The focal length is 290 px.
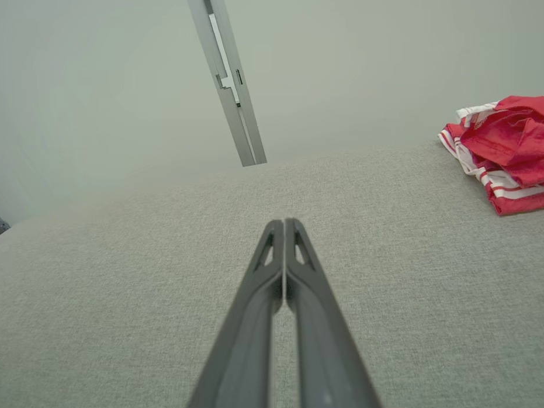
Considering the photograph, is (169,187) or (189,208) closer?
(189,208)

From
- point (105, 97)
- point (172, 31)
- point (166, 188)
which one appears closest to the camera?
point (166, 188)

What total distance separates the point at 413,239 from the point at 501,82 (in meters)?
0.68

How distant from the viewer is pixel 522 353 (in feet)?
0.57

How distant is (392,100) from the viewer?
73.3 cm

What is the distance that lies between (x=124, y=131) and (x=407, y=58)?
2.608 ft

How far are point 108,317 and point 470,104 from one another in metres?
0.87

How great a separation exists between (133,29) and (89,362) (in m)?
0.76

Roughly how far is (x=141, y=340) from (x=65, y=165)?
3.056 feet

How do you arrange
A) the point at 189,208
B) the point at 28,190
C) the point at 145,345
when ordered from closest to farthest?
the point at 145,345 < the point at 189,208 < the point at 28,190

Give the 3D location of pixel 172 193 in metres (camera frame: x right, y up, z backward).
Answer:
(-0.168, 0.018, -0.491)

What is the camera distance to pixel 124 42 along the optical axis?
0.73 meters

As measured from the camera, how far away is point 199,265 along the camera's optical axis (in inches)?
12.04

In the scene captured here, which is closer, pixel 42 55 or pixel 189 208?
pixel 189 208

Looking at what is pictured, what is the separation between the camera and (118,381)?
0.23m

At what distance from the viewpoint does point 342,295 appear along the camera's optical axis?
235mm

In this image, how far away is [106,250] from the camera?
1.244ft

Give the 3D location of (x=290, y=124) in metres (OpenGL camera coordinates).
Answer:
(0.050, 0.219, -0.794)

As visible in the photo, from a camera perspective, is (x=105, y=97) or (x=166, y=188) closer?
(x=166, y=188)

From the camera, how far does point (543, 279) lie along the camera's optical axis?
0.673 ft

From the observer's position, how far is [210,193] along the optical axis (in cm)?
45.0

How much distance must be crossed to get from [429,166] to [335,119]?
0.45 m

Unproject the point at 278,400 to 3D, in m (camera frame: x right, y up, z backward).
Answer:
(0.004, -0.129, -0.188)
